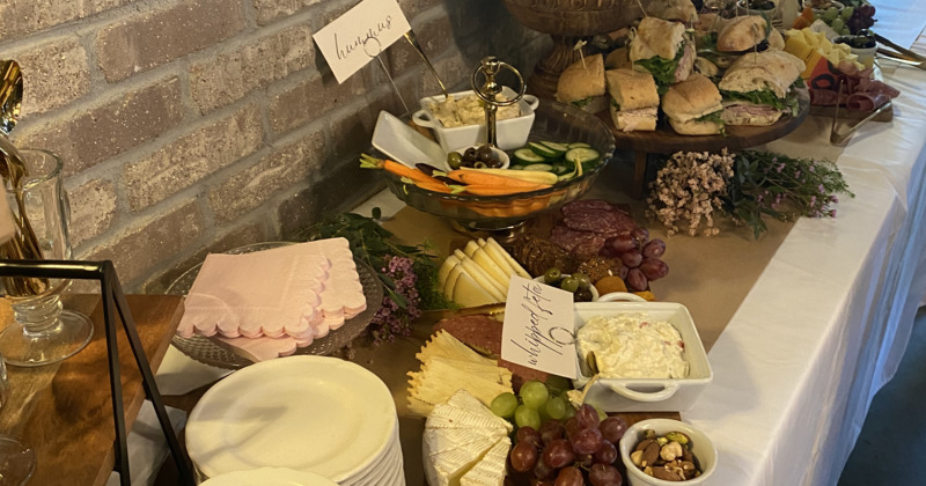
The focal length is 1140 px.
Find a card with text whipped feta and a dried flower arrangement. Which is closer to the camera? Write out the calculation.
Card with text whipped feta: pixel (539, 328), depth ≈ 107.8 cm
Dried flower arrangement: pixel (742, 190), depth ≈ 138.2 cm
Comparison: 107.8 < 138.2
Closer to the camera: card with text whipped feta
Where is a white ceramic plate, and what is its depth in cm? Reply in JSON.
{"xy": [405, 142], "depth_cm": 136.8}
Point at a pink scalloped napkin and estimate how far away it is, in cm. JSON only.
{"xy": [274, 296], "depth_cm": 105.8}
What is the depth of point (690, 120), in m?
1.373
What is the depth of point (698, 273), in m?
1.284
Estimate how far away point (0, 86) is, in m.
0.843
